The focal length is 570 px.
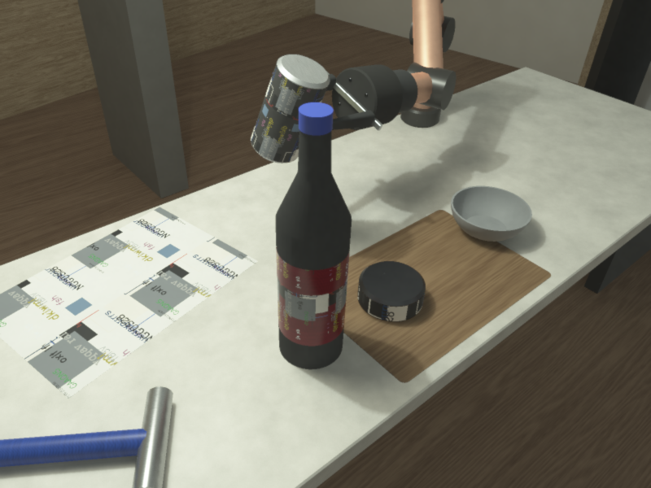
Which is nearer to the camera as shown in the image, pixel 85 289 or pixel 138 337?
pixel 138 337

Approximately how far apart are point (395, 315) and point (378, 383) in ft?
0.315

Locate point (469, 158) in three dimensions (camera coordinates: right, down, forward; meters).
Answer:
(0.266, -0.159, 1.045)

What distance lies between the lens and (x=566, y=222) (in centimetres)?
89.2

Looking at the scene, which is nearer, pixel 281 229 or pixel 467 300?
pixel 281 229

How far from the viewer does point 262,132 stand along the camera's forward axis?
2.298ft

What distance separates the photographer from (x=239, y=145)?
2.458m

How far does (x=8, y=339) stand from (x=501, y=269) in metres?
0.639

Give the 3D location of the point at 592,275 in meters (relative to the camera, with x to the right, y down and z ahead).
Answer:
(0.830, 0.097, 1.755)

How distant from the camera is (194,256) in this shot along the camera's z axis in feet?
2.617

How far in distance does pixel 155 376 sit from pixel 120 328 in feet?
0.305

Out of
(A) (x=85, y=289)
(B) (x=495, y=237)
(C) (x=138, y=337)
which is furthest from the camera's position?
(B) (x=495, y=237)

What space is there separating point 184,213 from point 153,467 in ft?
1.457

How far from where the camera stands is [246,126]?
2606 millimetres

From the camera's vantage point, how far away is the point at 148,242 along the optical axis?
819 millimetres

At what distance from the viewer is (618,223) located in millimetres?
894

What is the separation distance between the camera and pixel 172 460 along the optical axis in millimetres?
552
